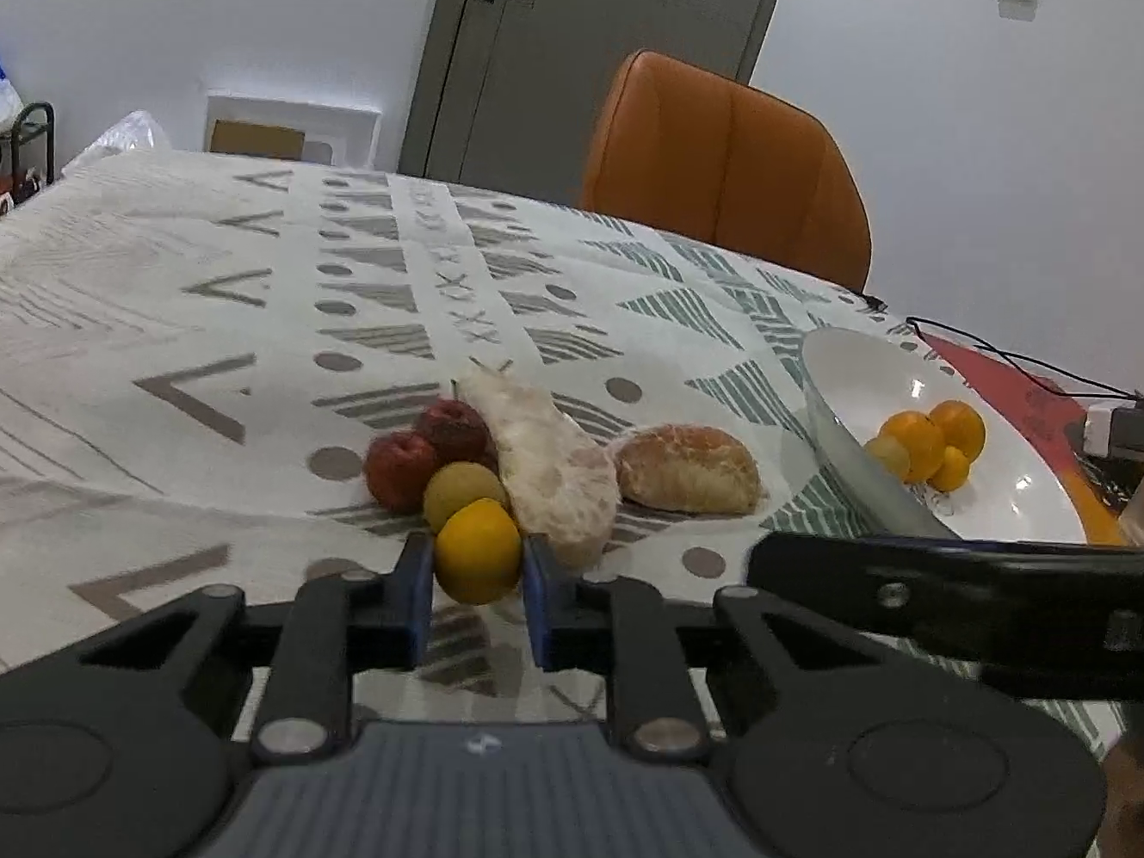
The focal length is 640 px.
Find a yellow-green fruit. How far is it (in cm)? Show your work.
Location: (455, 484)
Endpoints: (422, 506), (496, 477)
Size in the image = sqrt((496 - 422)^2 + (506 - 477)^2) = 79 px
True size ≈ 2.4 cm
Distance from the camera = focal length * true size / size in the image = 640 * 2.4 / 79 = 19.4 cm
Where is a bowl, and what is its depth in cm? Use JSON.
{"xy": [862, 379], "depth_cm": 32.8}
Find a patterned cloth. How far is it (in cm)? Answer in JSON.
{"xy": [135, 398], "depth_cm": 20.0}
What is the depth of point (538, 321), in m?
0.31
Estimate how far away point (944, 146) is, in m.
0.92
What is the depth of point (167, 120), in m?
1.43
